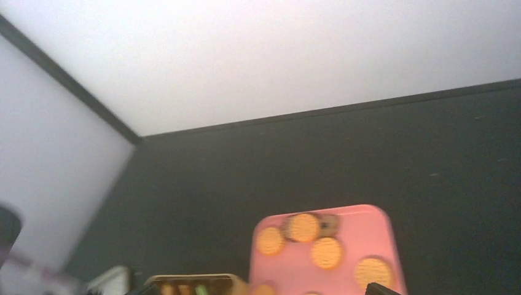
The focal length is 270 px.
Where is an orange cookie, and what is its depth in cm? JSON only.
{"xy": [326, 250], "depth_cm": 40.2}
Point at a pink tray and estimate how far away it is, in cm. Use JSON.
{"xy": [286, 270], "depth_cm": 42.0}
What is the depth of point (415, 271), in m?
0.349
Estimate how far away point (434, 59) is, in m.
0.477
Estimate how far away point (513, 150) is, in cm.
38.7
